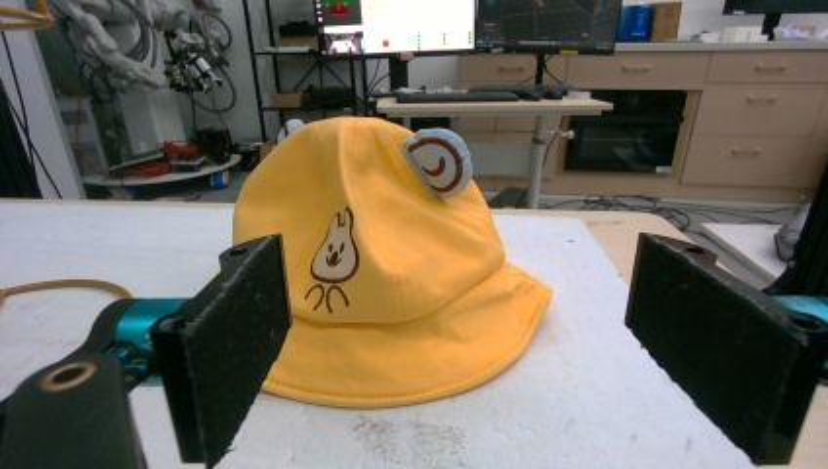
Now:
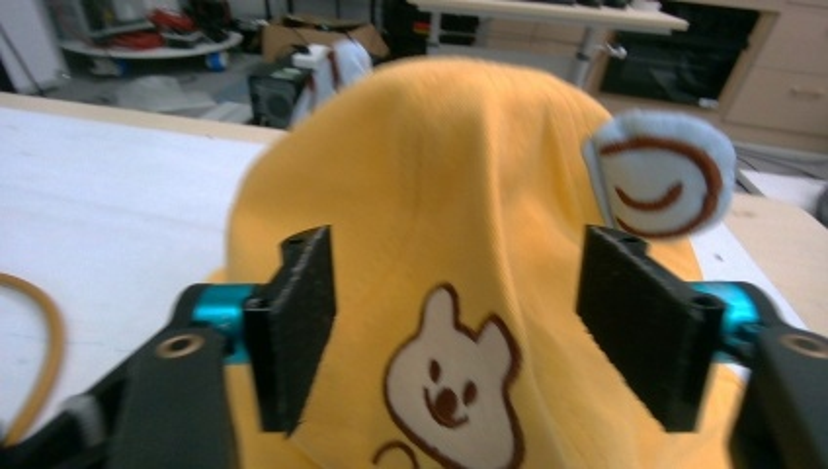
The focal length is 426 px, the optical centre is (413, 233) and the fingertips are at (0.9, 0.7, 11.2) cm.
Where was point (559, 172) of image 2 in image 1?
[391, 161]
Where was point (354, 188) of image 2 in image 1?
[295, 182]
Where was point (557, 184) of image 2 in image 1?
[392, 167]
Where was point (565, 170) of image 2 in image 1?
[393, 160]
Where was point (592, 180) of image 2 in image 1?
[411, 165]
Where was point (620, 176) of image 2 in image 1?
[420, 160]
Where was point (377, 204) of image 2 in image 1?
[306, 187]
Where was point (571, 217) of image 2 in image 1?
[404, 184]
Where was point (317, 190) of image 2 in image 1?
[277, 188]
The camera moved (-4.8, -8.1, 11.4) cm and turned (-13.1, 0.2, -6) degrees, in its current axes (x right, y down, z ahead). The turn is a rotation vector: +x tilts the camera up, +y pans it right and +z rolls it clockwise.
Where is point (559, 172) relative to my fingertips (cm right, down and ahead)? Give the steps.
Match in image 1: (391, 161)
Lens distortion: small
With the camera's turn undone = (391, 161) rotated by (13.1, -0.2, 6) degrees = (401, 53)
Parallax in x = 401 - 559 = -158 px
Pixels from centre = 401 - 413 = -12 px
Depth = (focal length · move right - pixels from centre · move ahead) / parallax = (426 · (-4.8) - (-12) · 11.4) / (-158) = (-2044.8 - (-136.8)) / (-158) = -1908 / (-158) = 12.1 cm
Right of the camera = (x - centre x) · depth / focal length = (559 - 413) · 12.1 / 426 = 4.1 cm
Down from the camera = (y - centre y) · depth / focal length = (172 - 233) · 12.1 / 426 = -1.7 cm
Offset = (right, down, depth) - fingertips = (4.1, -1.7, 12.1) - (0.9, 0.7, 11.2) = (3.2, -2.4, 0.9) cm
Between the fingers? no
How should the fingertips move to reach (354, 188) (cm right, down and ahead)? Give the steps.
Match in image 1: (295, 182)
Lens distortion: small
With the camera's turn undone = (295, 182) rotated by (13.1, -0.2, 6) degrees = (298, 65)
Parallax in y = 65 - 188 = -123 px
Pixels from centre = 65 - 233 = -168 px
Depth = (focal length · move down - pixels from centre · move ahead) / parallax = (426 · (-8.1) - (-168) · 11.4) / (-123) = (-3450.6 - (-1915.2)) / (-123) = -1535.4 / (-123) = 12.5 cm
Right of the camera = (x - centre x) · depth / focal length = (354 - 413) · 12.5 / 426 = -1.7 cm
Down from the camera = (y - centre y) · depth / focal length = (188 - 233) · 12.5 / 426 = -1.3 cm
Offset = (right, down, depth) - fingertips = (-1.7, -1.3, 12.5) - (0.9, 0.7, 11.2) = (-2.6, -2.0, 1.3) cm
Between the fingers? no
